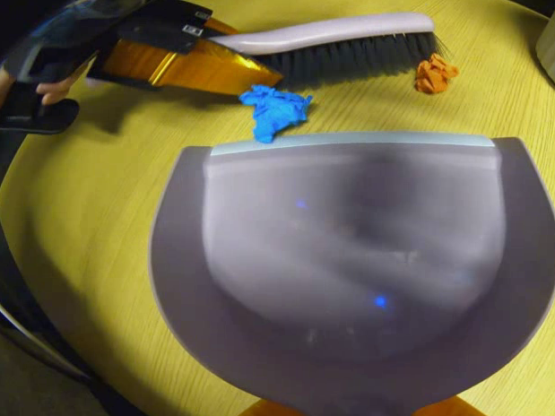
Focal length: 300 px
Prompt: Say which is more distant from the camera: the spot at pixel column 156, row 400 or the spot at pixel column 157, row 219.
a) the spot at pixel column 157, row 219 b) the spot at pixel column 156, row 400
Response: b

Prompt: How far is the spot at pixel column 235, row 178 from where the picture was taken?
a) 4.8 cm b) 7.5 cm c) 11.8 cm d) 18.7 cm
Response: d

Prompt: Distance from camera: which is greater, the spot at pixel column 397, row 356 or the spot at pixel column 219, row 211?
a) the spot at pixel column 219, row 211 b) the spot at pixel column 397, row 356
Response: a

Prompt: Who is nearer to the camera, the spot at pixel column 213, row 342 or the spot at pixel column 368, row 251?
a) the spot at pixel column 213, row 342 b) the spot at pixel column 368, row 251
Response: a

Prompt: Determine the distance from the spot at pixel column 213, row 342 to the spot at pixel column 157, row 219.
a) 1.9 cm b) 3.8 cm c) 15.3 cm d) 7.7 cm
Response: d

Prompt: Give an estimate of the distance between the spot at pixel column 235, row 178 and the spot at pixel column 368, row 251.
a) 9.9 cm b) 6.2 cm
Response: a

